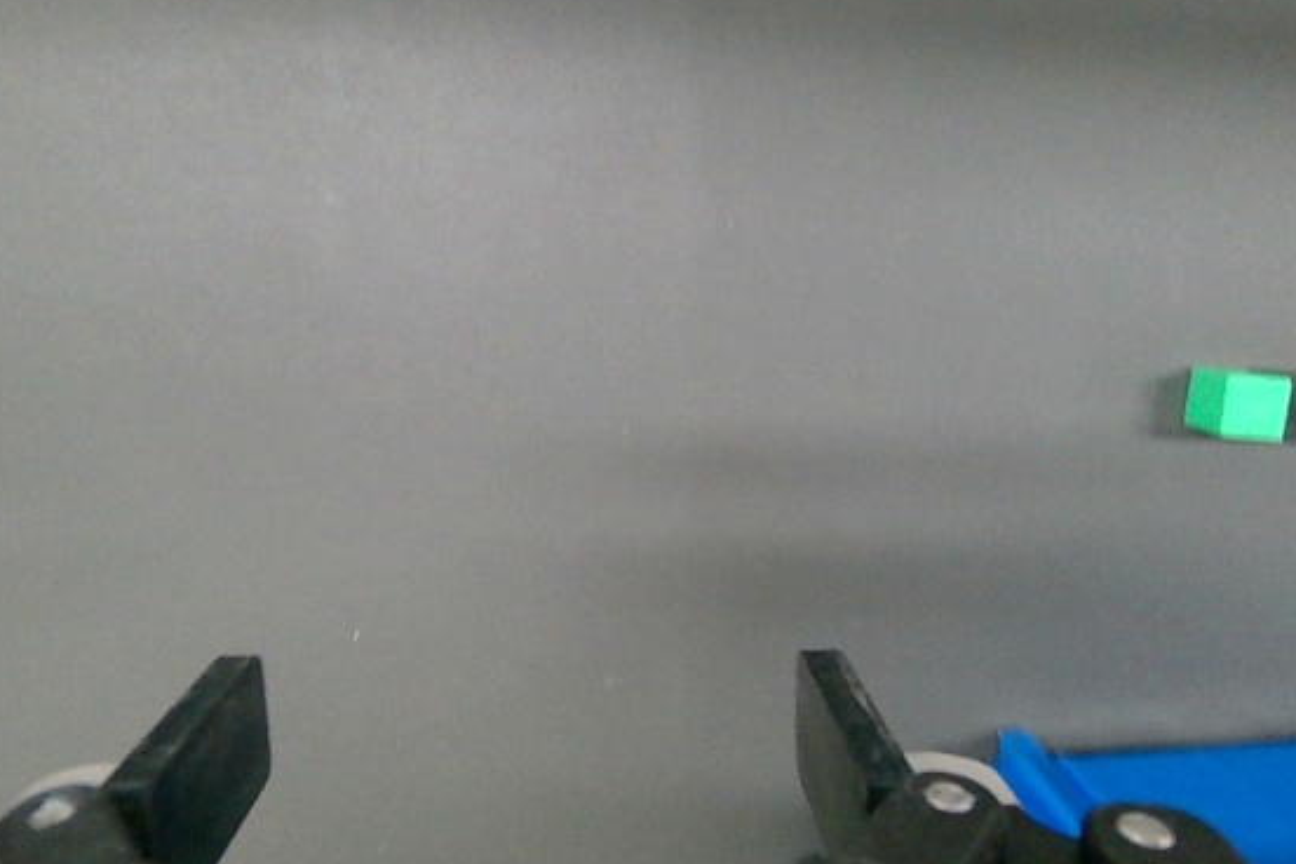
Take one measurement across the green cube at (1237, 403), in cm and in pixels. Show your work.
Real span: about 3.9 cm
Edge pixels: (1234, 440), (1241, 373)
Apparent span = sqrt((1241 - 1234)^2 + (440 - 373)^2) = 67 px
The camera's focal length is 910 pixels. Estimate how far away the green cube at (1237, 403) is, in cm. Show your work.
Depth = focal length * real span / apparent span = 910 * 3.9 / 67 = 53.0 cm
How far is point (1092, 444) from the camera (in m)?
0.55
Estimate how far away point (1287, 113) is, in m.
0.52
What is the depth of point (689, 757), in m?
0.57
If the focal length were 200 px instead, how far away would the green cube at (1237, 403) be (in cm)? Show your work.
Depth = focal length * real span / apparent span = 200 * 3.9 / 67 = 11.6 cm
